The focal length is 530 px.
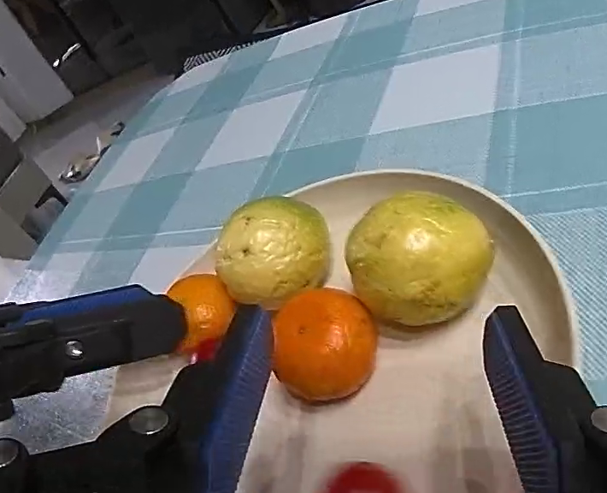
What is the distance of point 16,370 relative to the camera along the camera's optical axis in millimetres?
118

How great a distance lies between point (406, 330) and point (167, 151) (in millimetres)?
317

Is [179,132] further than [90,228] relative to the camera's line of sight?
Yes

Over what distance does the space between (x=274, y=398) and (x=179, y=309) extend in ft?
0.22

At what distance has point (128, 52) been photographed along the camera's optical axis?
2.36 meters

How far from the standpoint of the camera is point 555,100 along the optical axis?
237 millimetres

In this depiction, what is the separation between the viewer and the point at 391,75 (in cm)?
33.4

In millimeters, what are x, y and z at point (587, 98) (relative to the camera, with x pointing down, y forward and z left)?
(-72, 226, -140)

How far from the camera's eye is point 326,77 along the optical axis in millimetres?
380

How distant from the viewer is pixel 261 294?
21.2cm

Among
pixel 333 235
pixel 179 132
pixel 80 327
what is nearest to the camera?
pixel 80 327

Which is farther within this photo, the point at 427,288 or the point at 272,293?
the point at 272,293

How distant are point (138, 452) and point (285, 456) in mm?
123

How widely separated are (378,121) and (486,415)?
0.20 meters

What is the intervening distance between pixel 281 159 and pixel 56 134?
2.76 m

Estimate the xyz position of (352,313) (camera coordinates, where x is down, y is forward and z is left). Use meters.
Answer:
(0.023, 0.180, -0.017)

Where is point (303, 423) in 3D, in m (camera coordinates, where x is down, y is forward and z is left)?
(0.068, 0.195, 0.001)

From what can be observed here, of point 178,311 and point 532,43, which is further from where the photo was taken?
point 532,43

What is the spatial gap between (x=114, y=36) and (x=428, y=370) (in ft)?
8.38

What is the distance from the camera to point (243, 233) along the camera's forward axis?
21.3 centimetres

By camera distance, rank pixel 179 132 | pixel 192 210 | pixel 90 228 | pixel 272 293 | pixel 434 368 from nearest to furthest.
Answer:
1. pixel 434 368
2. pixel 272 293
3. pixel 192 210
4. pixel 90 228
5. pixel 179 132

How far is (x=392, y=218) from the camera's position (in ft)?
0.56

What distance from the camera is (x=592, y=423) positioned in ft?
0.24
